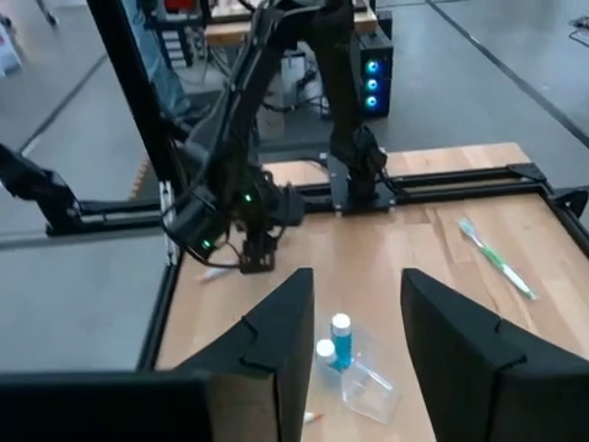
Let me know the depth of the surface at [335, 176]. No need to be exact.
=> Approx. 0.85 m
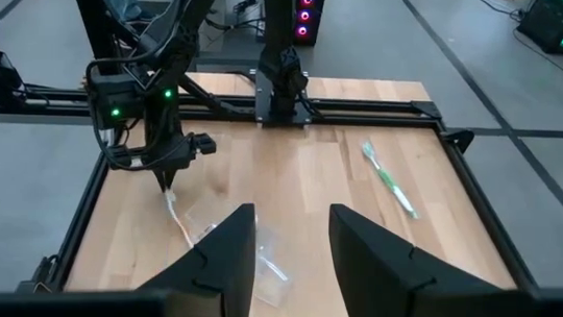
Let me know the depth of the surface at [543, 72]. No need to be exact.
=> Approx. 2.85 m
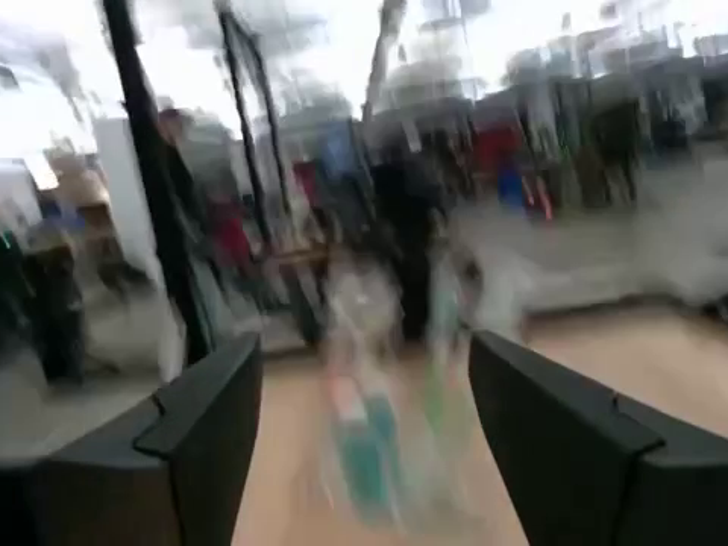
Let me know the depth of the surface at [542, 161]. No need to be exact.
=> Approx. 5.23 m
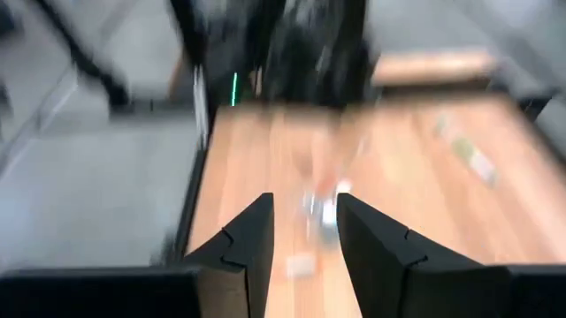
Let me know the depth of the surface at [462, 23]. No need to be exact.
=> Approx. 2.56 m
